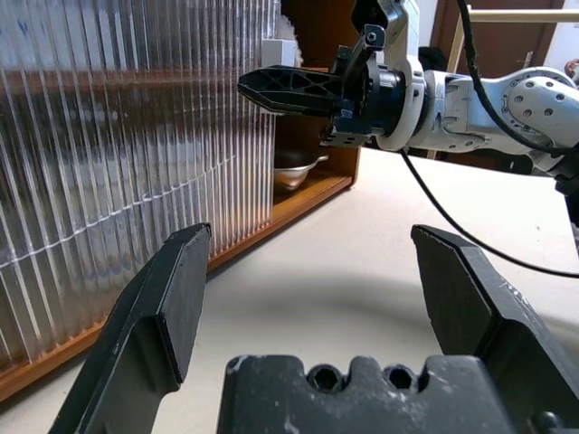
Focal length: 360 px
How much distance separates the camera from the point at column 251, row 160? A rough figure will do.
Answer:
roughly 12 inches
From this vantage point, how far off is the point at column 187, row 289? A rough figure will do.
Answer:
roughly 3 inches
How far back from the lens is the point at column 352, row 135? A rough figure will do.
Answer:
roughly 10 inches
What's the distance between the point at column 251, row 160 and the point at column 27, row 288? A rough figure will do.
Answer:
roughly 7 inches
Which one is closer to the lens, the point at column 27, row 288 or the point at column 398, row 372, in this image?
Answer:
the point at column 398, row 372
the camera and the point at column 319, row 383 more than 6.1 inches apart? (yes/no)
Answer:
no
Depth to the point at column 472, row 98, please. A rough figure will do.
Answer:
roughly 10 inches
